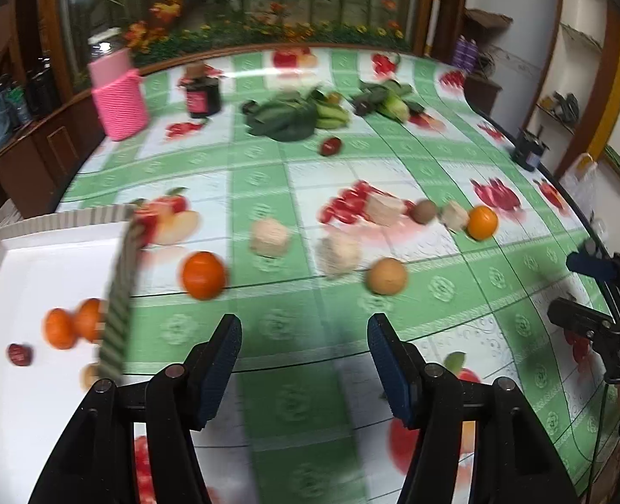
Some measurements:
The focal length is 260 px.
Input: What's the depth to the point at <158, 335> (inches)?
Output: 5.9 inches
Input: For my depth test, please say which of the dark jar at <204, 94> and the kiwi at <424, 212> is the farther object.
Output: The dark jar
Input: How far is the dark jar at <204, 94> from the pink holder at <120, 98> (inches)?
Output: 5.2 inches
